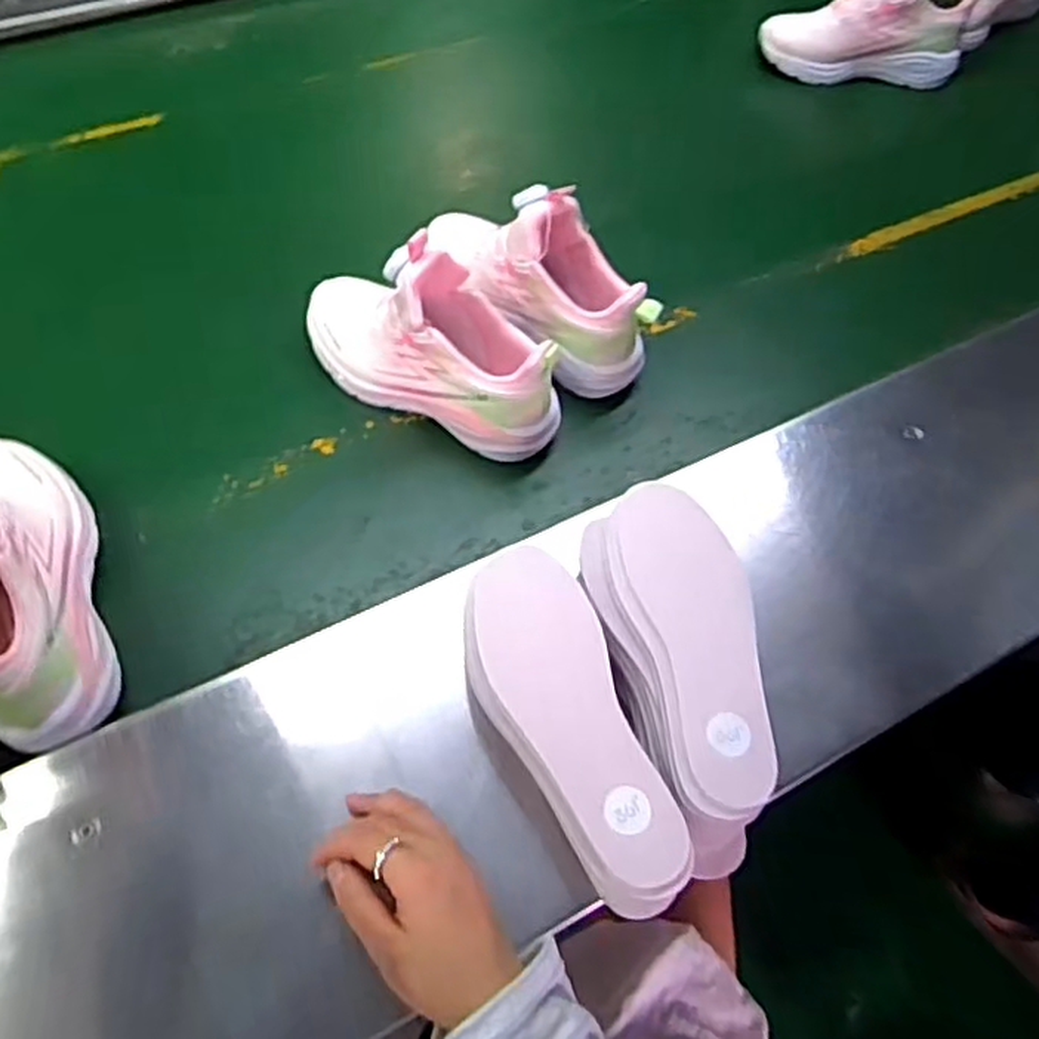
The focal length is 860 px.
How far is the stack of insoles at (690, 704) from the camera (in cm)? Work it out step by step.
Edges: (620, 497), (745, 857)
Physical size across the line of sight ≈ 24.0 cm
Size in pixels = √((745 - 620)² + (857 - 497)²) = 381 px
Depth = focal length · physical size / size in pixels = 860 · 24.0 / 381 = 54.2 cm
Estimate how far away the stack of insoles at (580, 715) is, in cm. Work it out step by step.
Edges: (494, 557), (646, 918)
Physical size across the line of sight ≈ 23.3 cm
Size in pixels = √((646 - 494)² + (918 - 557)²) = 392 px
Depth = focal length · physical size / size in pixels = 860 · 23.3 / 392 = 51.1 cm
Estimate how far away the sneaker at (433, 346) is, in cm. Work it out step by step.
Edges: (332, 277), (537, 453)
Physical size across the line of sight ≈ 21.1 cm
Size in pixels = √((537 - 332)² + (453 - 277)²) = 270 px
Depth = focal length · physical size / size in pixels = 860 · 21.1 / 270 = 67.2 cm
